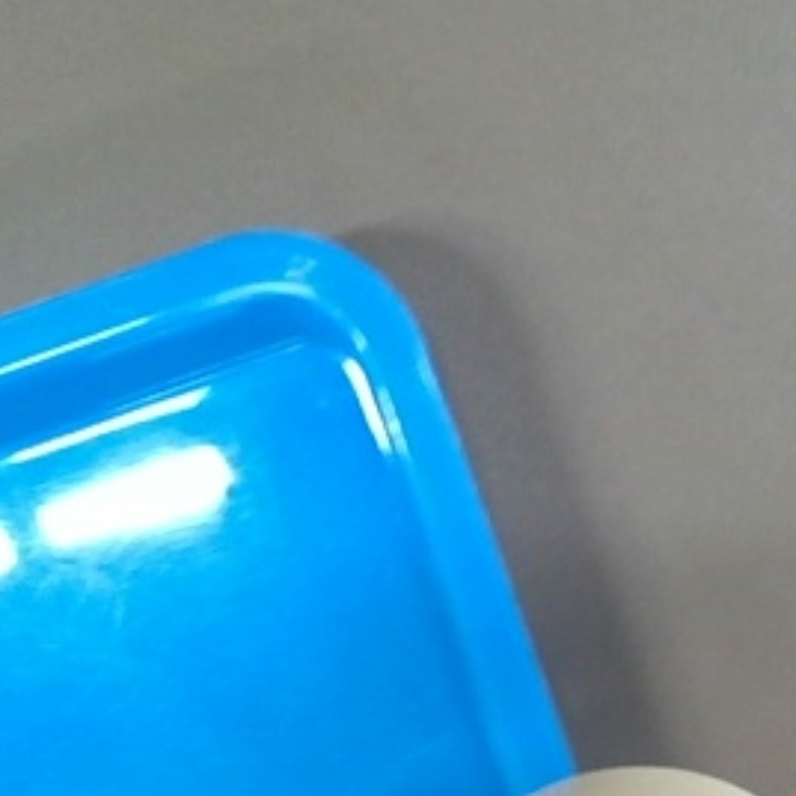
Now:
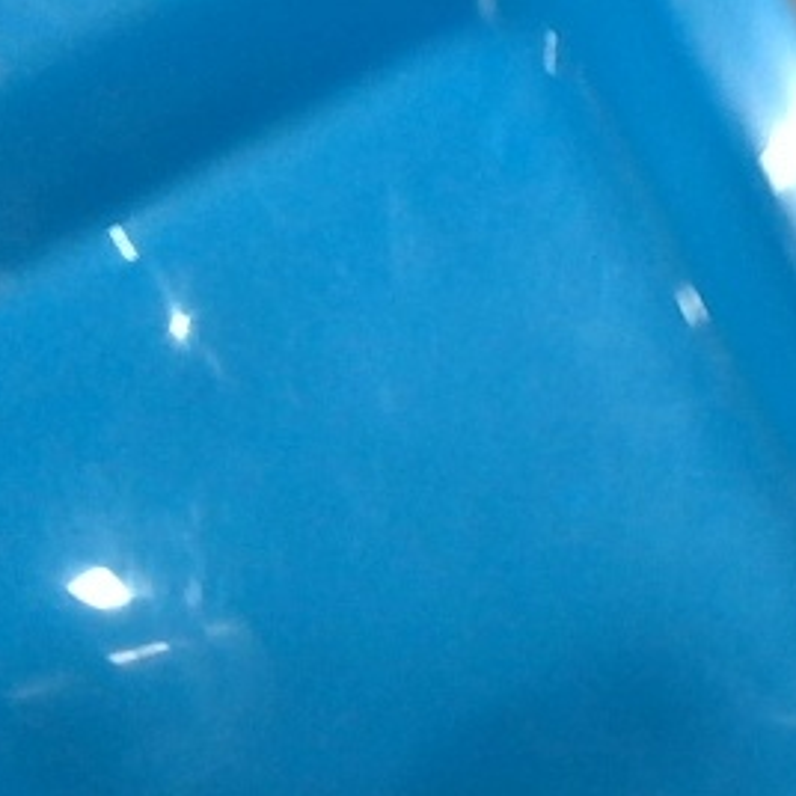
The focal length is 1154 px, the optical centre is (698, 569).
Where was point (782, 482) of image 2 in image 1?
[445, 617]
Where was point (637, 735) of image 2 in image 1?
[346, 743]
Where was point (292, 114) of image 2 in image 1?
[194, 367]
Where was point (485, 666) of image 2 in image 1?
[265, 688]
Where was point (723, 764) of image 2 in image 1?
[392, 770]
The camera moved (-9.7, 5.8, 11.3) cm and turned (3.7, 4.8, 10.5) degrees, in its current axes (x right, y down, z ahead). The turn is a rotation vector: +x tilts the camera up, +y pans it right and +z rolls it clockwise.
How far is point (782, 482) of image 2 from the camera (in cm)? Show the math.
Same point in image 1: (445, 617)
Lens distortion: small
Without the rotation = (445, 617) rotated by (-3.7, -4.8, -10.5) degrees = (361, 749)
Parallax in x = 361 − 782 = -421 px
Pixels from centre = 361 − 698 = -337 px
Depth = (focal length × move right − pixels from centre × move ahead) ÷ parallax = (1154 × (-9.7) − (-337) × 11.3) ÷ (-421) = (-11193.8 − (-3808.1)) ÷ (-421) = -7385.7 ÷ (-421) = 17.5 cm
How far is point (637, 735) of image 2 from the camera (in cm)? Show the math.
Same point in image 1: (346, 743)
Lens distortion: small
Without the rotation = (346, 743) rotated by (-3.7, -4.8, -10.5) degrees = (279, 899)
Parallax in x = 279 − 637 = -358 px
Pixels from centre = 279 − 698 = -419 px
Depth = (focal length × move right − pixels from centre × move ahead) ÷ parallax = (1154 × (-9.7) − (-419) × 11.3) ÷ (-358) = (-11193.8 − (-4734.7)) ÷ (-358) = -6459.1 ÷ (-358) = 18.0 cm
